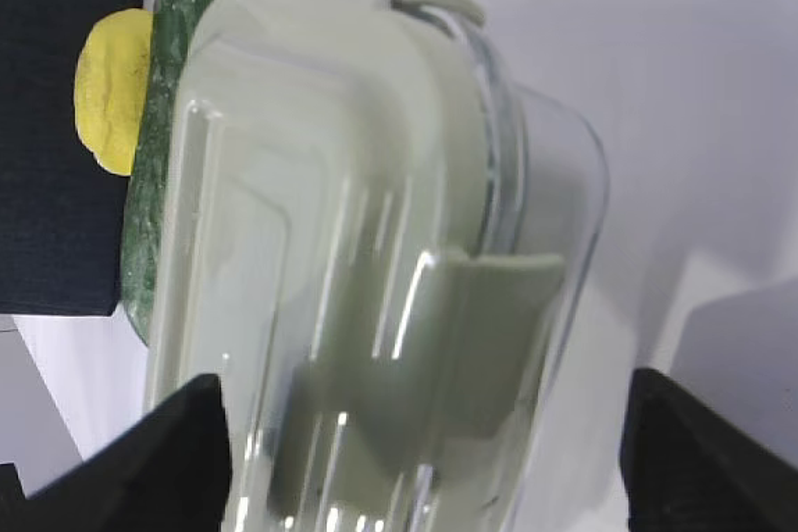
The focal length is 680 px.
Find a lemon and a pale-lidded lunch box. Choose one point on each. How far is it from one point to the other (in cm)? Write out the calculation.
Lemon: pixel (114, 57), depth ~ 27.3 cm
Pale-lidded lunch box: pixel (384, 210), depth ~ 9.4 cm
Offset in the image plane ~ 14.2 cm
Depth offset = 27.3 - 9.4 = 17.9 cm
Total distance = sqrt(offset in the image plane**2 + depth offset**2) = sqrt(14.2**2 + 17.9**2) = 22.8 cm
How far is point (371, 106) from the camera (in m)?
0.096
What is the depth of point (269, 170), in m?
0.114
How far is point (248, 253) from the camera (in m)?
0.122
